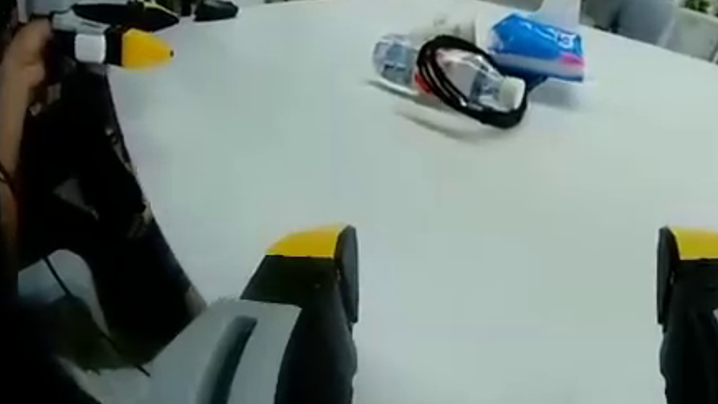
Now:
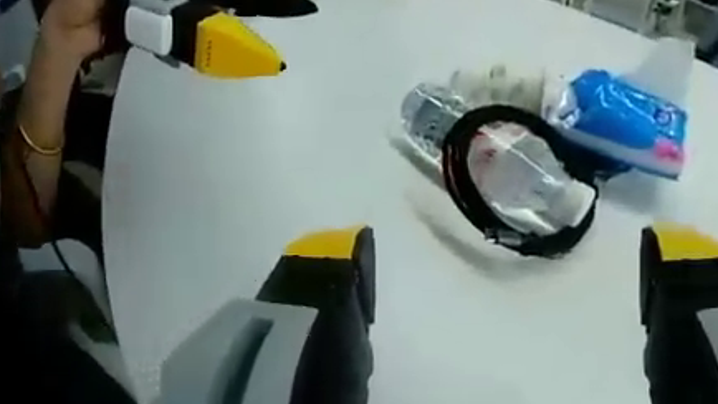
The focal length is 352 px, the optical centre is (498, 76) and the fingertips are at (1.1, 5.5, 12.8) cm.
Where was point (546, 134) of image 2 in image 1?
[484, 56]
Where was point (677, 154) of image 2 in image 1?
[578, 60]
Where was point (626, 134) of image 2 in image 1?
[538, 51]
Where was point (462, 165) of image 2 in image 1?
[433, 68]
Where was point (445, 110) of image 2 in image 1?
[409, 47]
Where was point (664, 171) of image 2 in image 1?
[571, 74]
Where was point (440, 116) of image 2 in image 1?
[406, 53]
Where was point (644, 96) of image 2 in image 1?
[548, 28]
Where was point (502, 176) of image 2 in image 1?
[459, 76]
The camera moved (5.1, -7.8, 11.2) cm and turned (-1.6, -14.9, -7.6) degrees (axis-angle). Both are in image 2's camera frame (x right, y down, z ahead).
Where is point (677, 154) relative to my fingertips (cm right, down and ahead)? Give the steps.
Same point in image 1: (578, 60)
Lens distortion: too large to triangulate
Estimated depth: about 27.4 cm
Right of the camera: about 15.7 cm
Down from the camera: about 6.9 cm
From the fingertips = (right, down, depth) - fingertips = (15.7, 6.9, 27.4) - (1.1, 5.5, 12.8) = (14.6, 1.4, 14.6) cm
Would the fingertips close on that exact spot? no
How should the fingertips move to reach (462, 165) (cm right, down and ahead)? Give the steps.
Same point in image 1: (433, 68)
Lens distortion: small
Corrected for the turn = (433, 68) rotated by (1.6, 14.9, 7.6) degrees = (527, 56)
Parallax in y = 56 - 165 = -109 px
Pixels from centre = 56 - 76 = -20 px
Depth = (focal length * move down - pixels from centre * move ahead) / parallax = (352 * (-7.8) - (-20) * 11.2) / (-109) = (-2745.6 - (-224)) / (-109) = -2521.6 / (-109) = 23.1 cm
Right of the camera: about -2.4 cm
Down from the camera: about 6.1 cm
From the fingertips = (right, down, depth) - fingertips = (-2.4, 6.1, 23.1) - (1.1, 5.5, 12.8) = (-3.5, 0.6, 10.3) cm
Would the fingertips close on that exact spot? no
